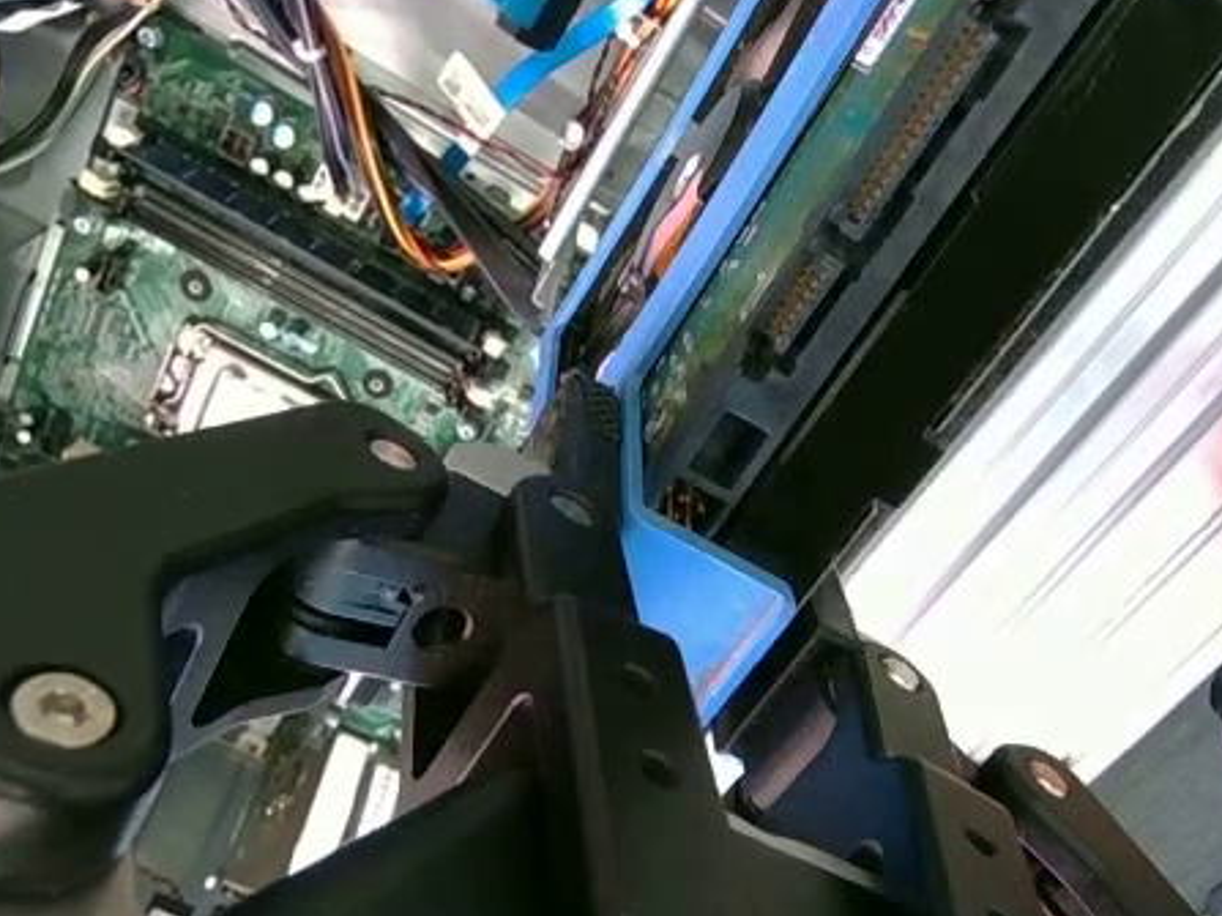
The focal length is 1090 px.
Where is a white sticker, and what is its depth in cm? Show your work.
Location: (463, 83)
Endpoints: (446, 63), (495, 129)
Apparent size = sqrt((495 - 446)**2 + (129 - 63)**2) = 82 px
Physical size ~ 2.5 cm
Depth = focal length * physical size / apparent size = 1090 * 2.5 / 82 = 33.2 cm
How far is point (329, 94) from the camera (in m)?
0.314
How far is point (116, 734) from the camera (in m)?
0.069
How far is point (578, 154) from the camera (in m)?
0.317
